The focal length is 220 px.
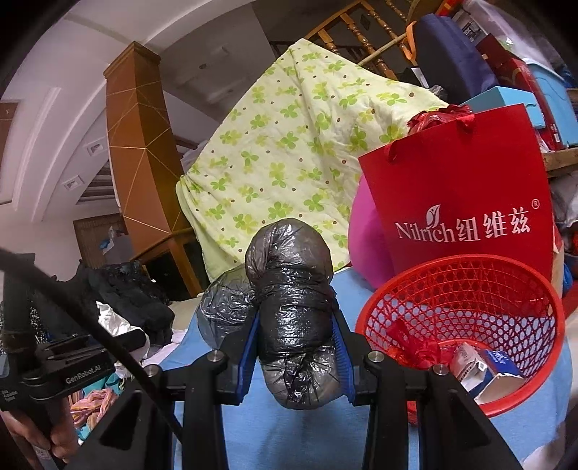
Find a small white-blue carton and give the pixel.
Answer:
(484, 369)

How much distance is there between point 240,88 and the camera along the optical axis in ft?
8.92

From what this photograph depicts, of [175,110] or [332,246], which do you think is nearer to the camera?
[332,246]

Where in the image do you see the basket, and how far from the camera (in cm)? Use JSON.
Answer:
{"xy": [470, 286], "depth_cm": 24.0}

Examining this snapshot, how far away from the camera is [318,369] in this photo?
96 millimetres

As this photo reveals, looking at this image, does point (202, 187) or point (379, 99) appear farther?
point (202, 187)

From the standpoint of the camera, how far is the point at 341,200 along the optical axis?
39.61 inches

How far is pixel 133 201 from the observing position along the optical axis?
110.4cm

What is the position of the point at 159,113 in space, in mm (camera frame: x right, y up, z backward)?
(-998, 1054, -1184)

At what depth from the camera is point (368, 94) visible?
626mm

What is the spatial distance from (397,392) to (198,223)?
1328mm

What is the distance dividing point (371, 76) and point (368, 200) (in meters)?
0.64

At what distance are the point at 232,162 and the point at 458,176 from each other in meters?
1.19

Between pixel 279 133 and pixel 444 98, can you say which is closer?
pixel 444 98

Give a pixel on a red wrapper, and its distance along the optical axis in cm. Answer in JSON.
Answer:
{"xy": [415, 347], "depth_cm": 23.0}

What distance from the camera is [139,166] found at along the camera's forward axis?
1.05 metres

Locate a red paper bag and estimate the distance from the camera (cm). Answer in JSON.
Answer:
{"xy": [462, 195], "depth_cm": 22.8}

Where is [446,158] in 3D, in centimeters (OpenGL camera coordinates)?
(20.3, 12.7, -22.1)

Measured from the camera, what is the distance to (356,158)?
2.598ft

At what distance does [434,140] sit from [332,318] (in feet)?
0.89

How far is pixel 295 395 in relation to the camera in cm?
9.0
